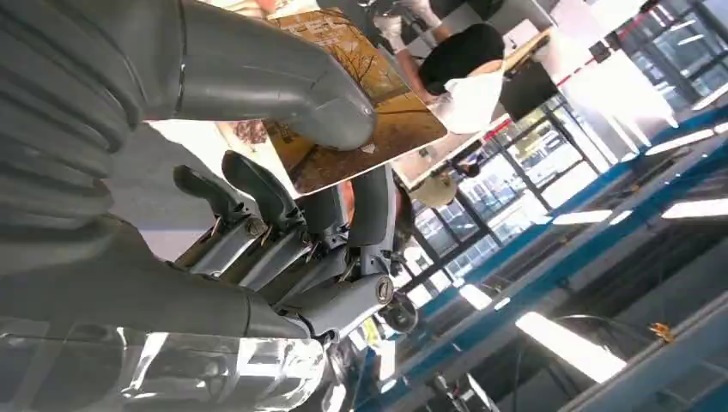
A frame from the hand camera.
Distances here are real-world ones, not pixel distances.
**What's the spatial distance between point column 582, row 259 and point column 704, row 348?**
Point column 704, row 348 lies at a distance from point column 582, row 259 of about 1.372 m.

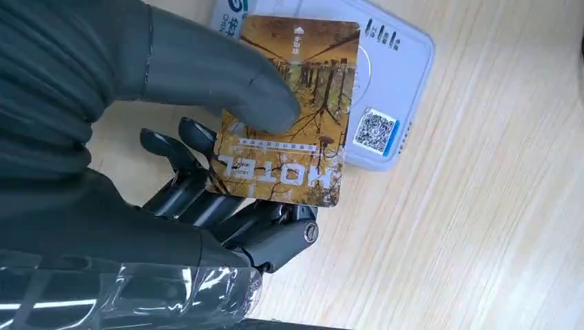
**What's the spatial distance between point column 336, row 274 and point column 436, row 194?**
Point column 436, row 194 lies at a distance from point column 336, row 274 of about 0.100 m.

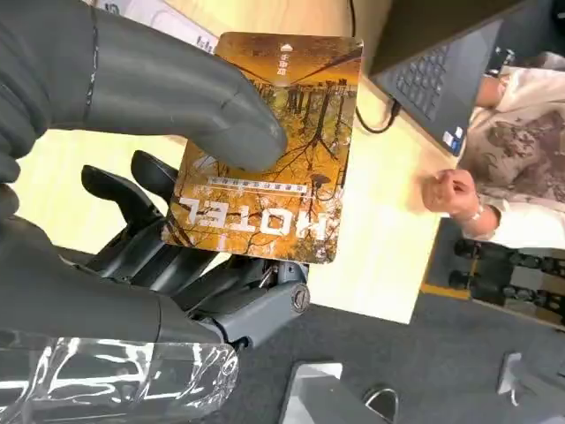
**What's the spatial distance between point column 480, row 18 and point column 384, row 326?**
Point column 384, row 326 lies at a distance from point column 480, row 18 of about 1.787 m.

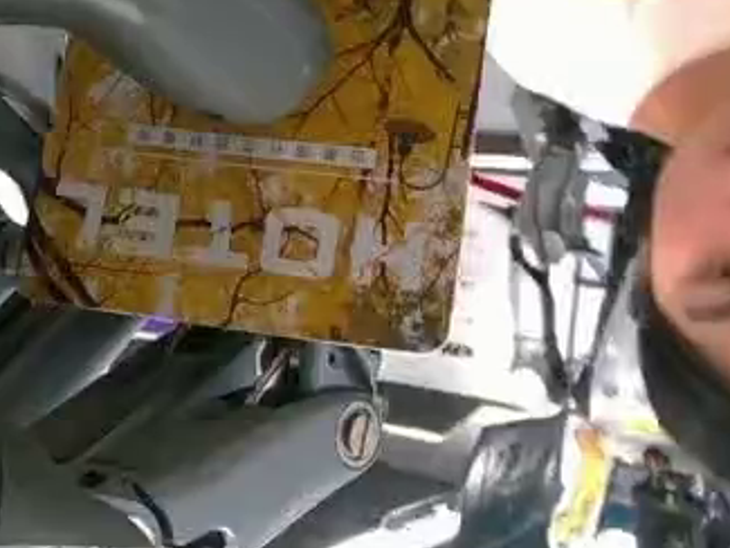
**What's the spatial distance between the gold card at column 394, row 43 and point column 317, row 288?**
Point column 317, row 288 lies at a distance from the gold card at column 394, row 43 of about 0.031 m.

